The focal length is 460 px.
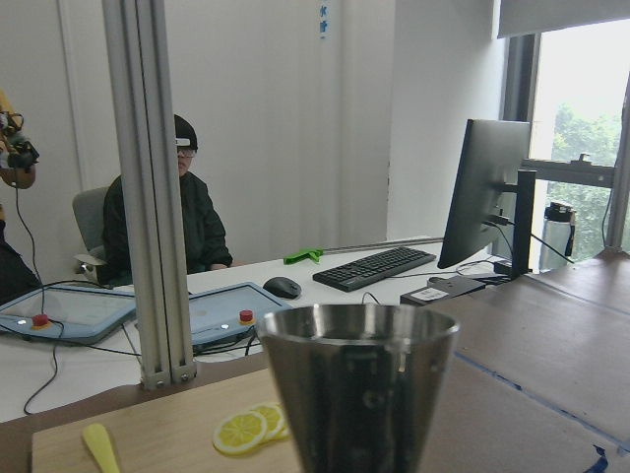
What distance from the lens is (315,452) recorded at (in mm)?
98

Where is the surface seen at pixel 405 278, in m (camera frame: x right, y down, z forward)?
(0.259, 0.114, 1.327)

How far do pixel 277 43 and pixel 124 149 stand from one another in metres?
2.375

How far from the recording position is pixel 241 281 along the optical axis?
4.261 feet

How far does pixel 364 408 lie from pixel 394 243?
5.167ft

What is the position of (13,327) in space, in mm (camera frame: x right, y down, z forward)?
(-628, 184, 948)

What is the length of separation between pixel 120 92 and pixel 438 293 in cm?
77.7

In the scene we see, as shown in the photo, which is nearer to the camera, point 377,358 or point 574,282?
point 377,358

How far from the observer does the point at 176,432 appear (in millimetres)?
496

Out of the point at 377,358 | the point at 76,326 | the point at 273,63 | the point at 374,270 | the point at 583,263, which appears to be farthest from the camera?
the point at 273,63

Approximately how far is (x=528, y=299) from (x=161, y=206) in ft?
2.369

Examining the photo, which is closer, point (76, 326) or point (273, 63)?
point (76, 326)

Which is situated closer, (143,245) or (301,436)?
(301,436)

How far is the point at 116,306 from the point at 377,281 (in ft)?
2.226

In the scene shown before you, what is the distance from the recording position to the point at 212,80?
2.494 m

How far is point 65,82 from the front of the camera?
82.94 inches

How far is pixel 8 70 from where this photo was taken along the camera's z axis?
1980 mm

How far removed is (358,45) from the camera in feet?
7.974

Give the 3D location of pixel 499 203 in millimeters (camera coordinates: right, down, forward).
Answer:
(461, -89, 1148)

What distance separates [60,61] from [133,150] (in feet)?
6.444

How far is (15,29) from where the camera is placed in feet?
6.439

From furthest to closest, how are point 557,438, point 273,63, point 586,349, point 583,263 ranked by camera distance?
point 273,63 > point 583,263 > point 586,349 > point 557,438

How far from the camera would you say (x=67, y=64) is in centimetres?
209.4
